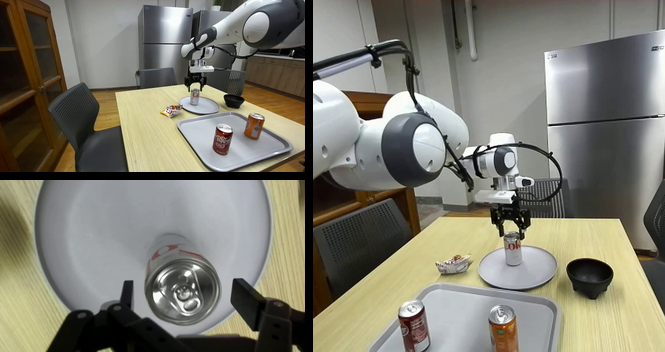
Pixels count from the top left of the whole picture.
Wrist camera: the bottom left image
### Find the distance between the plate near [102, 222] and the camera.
24.1 centimeters.

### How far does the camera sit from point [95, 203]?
23.5 centimeters.

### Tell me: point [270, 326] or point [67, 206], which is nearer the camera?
Point [270, 326].

